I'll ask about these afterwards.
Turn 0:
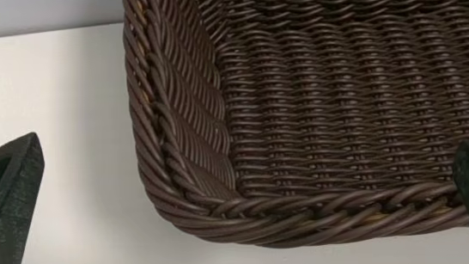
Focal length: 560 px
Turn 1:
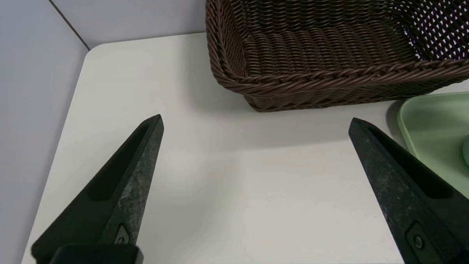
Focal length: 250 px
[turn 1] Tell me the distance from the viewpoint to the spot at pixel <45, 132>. I'd estimate 314 mm.
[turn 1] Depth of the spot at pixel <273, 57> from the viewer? The spot at pixel <273, 57> sits about 347 mm away.
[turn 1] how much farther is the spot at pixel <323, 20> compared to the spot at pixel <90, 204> The spot at pixel <323, 20> sits 291 mm further back.
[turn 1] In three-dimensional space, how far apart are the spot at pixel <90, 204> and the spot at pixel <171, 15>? Close to 364 mm.
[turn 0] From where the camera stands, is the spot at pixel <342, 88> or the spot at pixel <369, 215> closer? The spot at pixel <369, 215>.
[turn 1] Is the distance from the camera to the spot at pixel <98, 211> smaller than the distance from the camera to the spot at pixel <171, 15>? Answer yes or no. yes
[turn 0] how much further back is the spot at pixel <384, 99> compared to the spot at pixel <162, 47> That's about 81 mm.
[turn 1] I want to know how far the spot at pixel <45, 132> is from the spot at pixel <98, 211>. 318 mm
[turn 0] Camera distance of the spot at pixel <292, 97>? 323 mm, roughly.
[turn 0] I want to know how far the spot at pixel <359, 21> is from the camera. Looks like 354 mm.
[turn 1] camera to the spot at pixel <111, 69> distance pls That's 383 mm.
